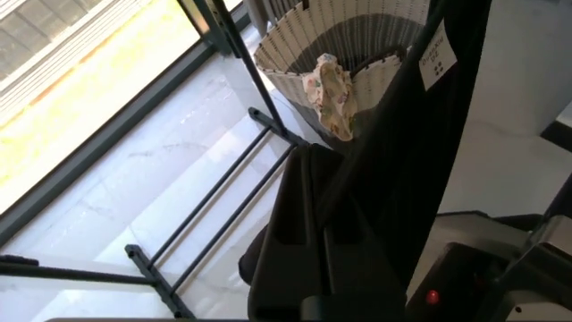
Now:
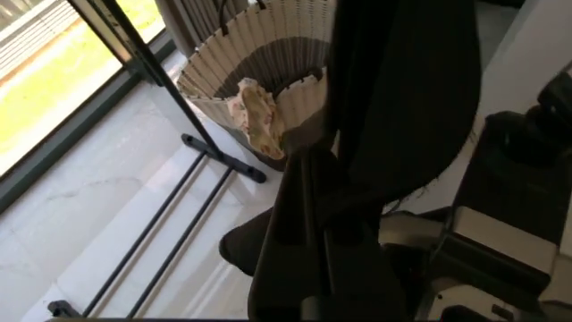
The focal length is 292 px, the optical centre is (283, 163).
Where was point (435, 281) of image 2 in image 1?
[513, 292]
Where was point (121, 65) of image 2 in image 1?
[199, 37]
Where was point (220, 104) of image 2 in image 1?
[295, 79]
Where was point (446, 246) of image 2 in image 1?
[531, 256]
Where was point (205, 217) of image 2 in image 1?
[263, 190]
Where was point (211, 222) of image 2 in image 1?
[269, 195]
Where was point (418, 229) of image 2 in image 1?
[494, 235]
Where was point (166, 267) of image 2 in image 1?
[224, 232]
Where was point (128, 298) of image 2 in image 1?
[188, 253]
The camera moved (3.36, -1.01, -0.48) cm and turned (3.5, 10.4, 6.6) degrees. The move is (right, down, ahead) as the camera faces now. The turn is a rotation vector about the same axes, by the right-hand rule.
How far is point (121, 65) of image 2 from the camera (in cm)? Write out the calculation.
Same point in image 1: (199, 37)
Lens distortion: small
Corrected for the turn = (199, 37) rotated by (-3.5, -10.4, -6.6) degrees = (127, 63)
Shift in x = 127 − 121 = 6 px, too small to triangulate
Depth ≈ 141.9 cm
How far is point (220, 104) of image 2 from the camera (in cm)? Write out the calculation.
Same point in image 1: (295, 79)
Lens distortion: small
Corrected for the turn = (295, 79) rotated by (-3.5, -10.4, -6.6) degrees = (233, 99)
Shift in x = 233 − 220 = 13 px
Pixels from centre = 233 − 283 = -50 px
Depth = (focal length × move right − pixels from centre × move ahead) ÷ shift = (292 × 3.36 − (-50) × (-0.48)) ÷ 13 = (981.12 − 24) ÷ 13 = 957.12 ÷ 13 = 73.6 cm
